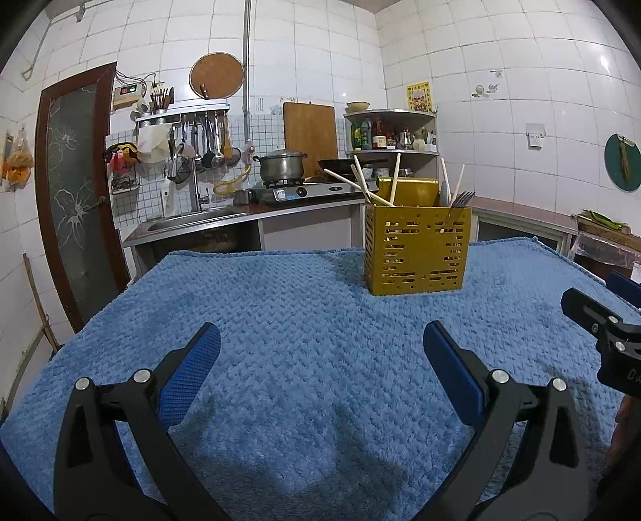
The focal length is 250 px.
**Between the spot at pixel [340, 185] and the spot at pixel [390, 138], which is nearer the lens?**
spot at pixel [340, 185]

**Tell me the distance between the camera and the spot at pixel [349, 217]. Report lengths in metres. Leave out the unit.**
1.40

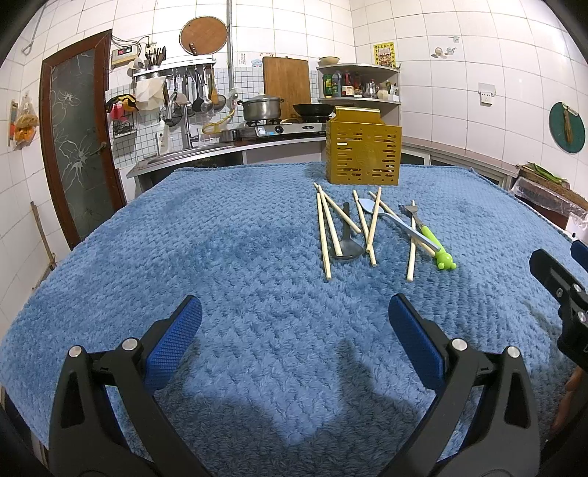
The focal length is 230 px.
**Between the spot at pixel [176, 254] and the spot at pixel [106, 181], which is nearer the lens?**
spot at pixel [176, 254]

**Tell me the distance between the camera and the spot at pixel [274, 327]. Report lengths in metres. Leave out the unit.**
0.16

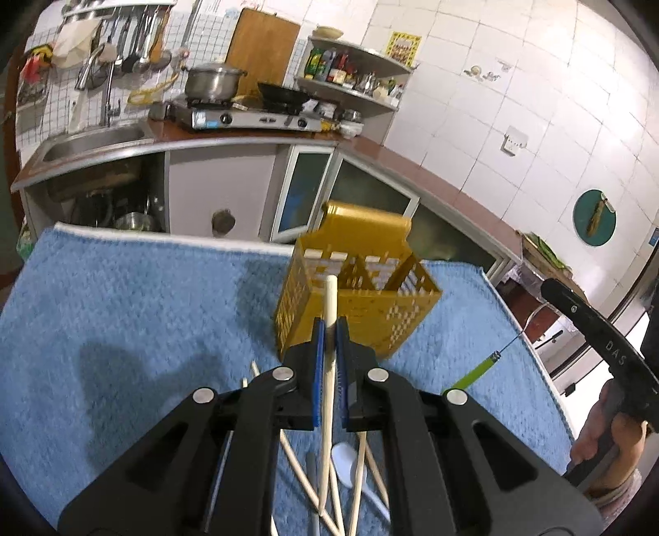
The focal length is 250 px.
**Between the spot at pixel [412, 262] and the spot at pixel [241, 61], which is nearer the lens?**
spot at pixel [412, 262]

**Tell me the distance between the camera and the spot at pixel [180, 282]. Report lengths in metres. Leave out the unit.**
0.30

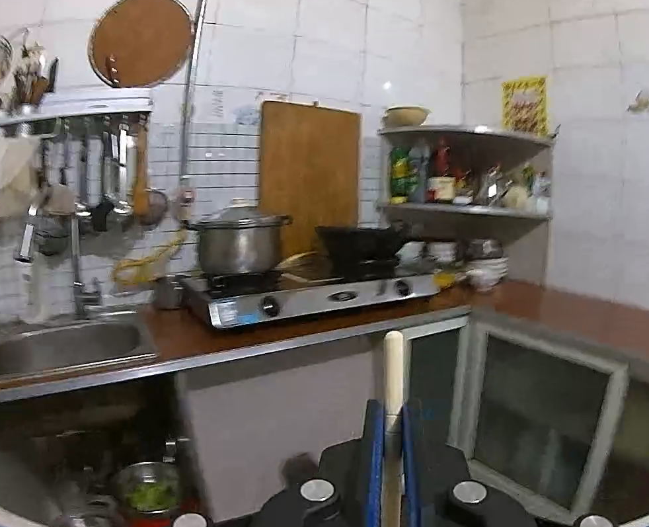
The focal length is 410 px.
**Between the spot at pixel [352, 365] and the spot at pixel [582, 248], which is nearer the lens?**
spot at pixel [352, 365]

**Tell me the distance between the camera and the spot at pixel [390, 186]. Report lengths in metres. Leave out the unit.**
1.72

